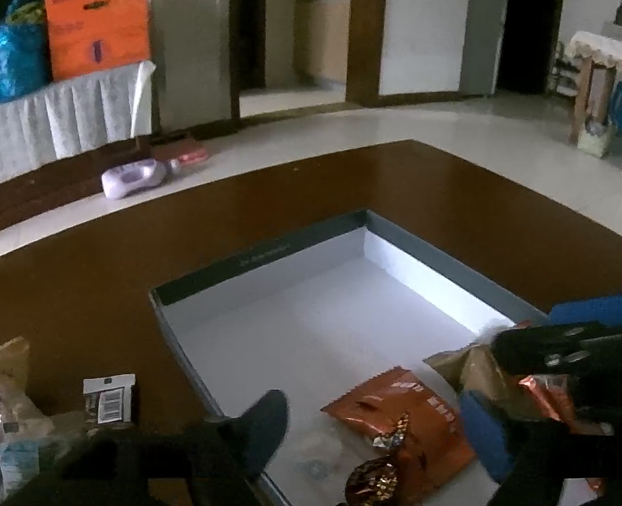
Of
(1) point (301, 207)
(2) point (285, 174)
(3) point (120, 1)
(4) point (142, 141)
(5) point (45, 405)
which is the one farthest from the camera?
(4) point (142, 141)

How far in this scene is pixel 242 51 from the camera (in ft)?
10.954

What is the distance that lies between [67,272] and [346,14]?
3.137 meters

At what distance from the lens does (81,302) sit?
30.1 centimetres

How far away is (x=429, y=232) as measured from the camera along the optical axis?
37.3 cm

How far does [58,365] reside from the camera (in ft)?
0.805

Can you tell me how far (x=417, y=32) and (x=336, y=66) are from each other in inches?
27.98

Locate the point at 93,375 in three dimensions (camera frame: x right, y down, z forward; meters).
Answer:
(-0.140, 0.073, 0.239)

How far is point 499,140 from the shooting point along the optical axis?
232.7cm

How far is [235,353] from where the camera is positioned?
250mm

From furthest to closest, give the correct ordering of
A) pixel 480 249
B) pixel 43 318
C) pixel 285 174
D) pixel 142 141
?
pixel 142 141, pixel 285 174, pixel 480 249, pixel 43 318

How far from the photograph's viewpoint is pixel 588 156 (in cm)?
221.9

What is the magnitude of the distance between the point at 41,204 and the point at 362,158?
5.177 feet

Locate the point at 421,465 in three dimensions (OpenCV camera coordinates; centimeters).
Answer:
(4.5, 9.0, 16.3)

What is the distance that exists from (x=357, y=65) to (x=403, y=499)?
2945mm

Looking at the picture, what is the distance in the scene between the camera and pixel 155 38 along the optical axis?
1.828 m

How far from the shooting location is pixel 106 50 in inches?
55.62

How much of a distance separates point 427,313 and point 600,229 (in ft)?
0.856

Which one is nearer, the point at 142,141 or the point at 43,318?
the point at 43,318

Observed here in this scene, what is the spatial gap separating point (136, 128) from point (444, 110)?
83.92 inches

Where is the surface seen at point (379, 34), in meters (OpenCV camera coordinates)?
(0.401, -1.446, 2.559)

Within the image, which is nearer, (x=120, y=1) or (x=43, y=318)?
(x=43, y=318)

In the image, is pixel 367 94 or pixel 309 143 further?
pixel 367 94
